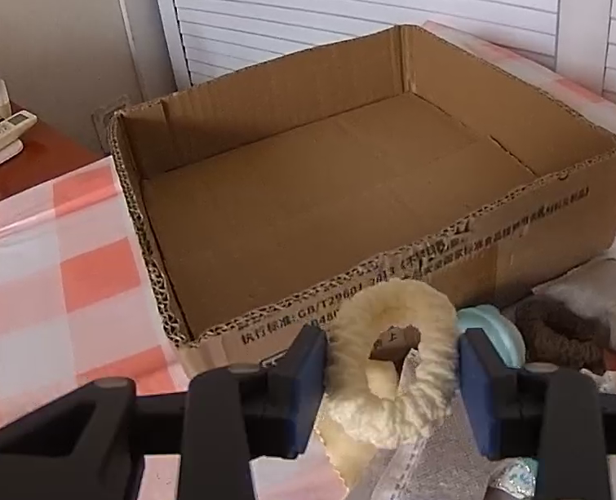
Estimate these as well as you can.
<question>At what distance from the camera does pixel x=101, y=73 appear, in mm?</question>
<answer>About 1029 mm.</answer>
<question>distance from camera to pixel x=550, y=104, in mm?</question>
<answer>Somewhere near 344 mm.</answer>
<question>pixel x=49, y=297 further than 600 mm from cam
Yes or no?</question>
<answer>no</answer>
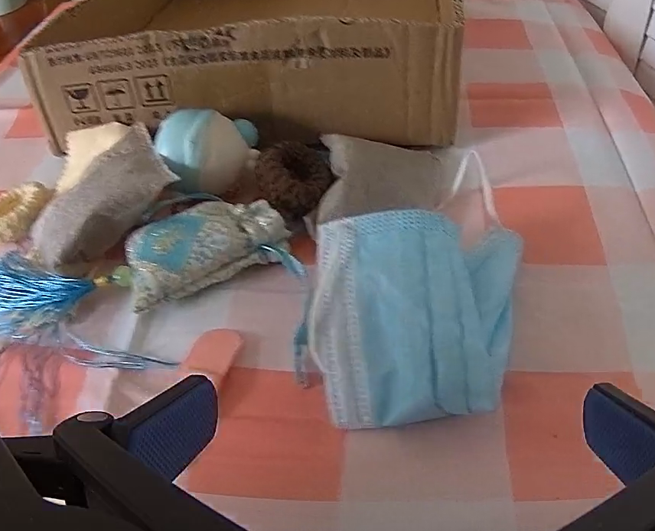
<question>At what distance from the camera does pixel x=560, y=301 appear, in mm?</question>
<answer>About 227 mm.</answer>
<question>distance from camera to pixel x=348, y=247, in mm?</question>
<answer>Somewhere near 217 mm.</answer>
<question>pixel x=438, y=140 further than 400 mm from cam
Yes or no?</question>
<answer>no</answer>
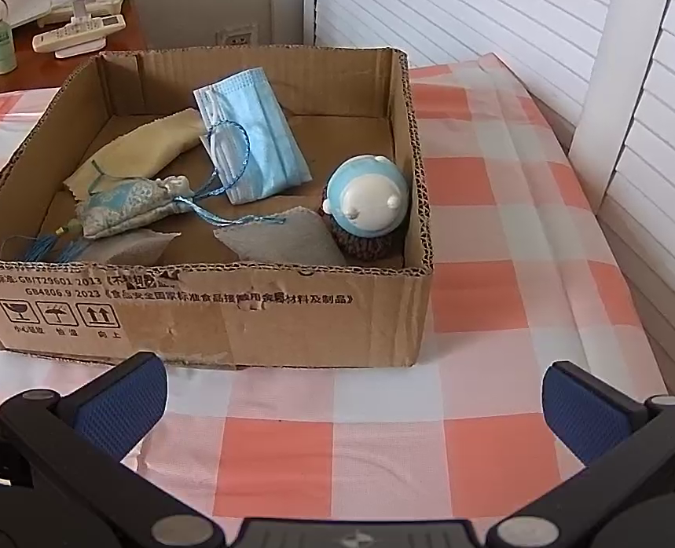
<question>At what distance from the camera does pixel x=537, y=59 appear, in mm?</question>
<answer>About 522 mm.</answer>
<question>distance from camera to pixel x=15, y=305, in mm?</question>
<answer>Somewhere near 277 mm.</answer>
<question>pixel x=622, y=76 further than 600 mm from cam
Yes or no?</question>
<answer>no</answer>
